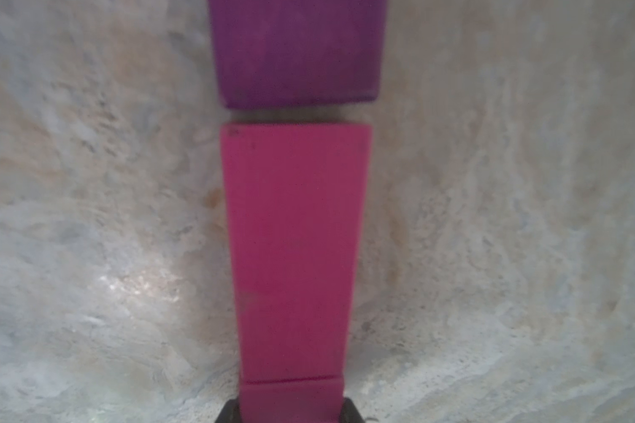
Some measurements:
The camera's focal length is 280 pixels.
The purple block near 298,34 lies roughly 96 mm from the fingertips.
